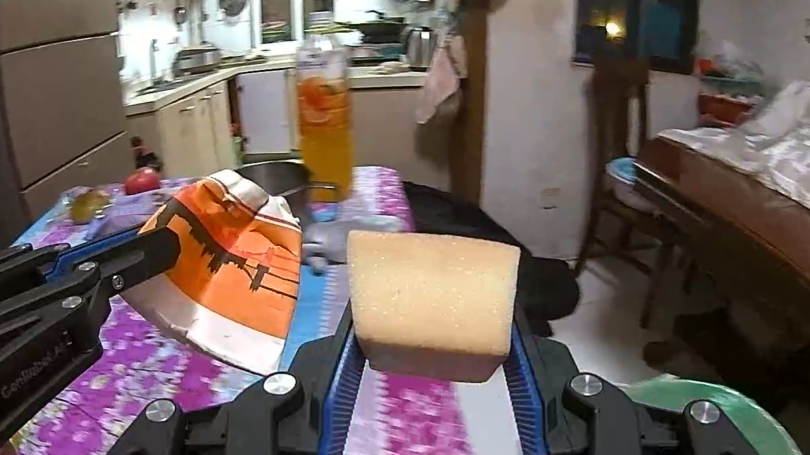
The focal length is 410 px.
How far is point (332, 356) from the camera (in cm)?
8.9
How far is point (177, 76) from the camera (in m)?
2.535
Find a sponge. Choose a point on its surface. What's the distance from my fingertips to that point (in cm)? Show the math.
Where the fingertips would meet: pixel (436, 316), depth ≈ 12.9 cm
Sponge: pixel (432, 299), depth ≈ 10.1 cm
Ahead = object depth - fingertip depth = 10.1 - 12.9 = -2.8 cm
Right of the fingertips ≈ -0.1 cm
Down from the fingertips ≈ -1.2 cm
Total distance = √(ahead² + right² + down²) = √((-2.8)² + (-0.1)² + (-1.2)²) = 3.0 cm
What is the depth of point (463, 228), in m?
1.516
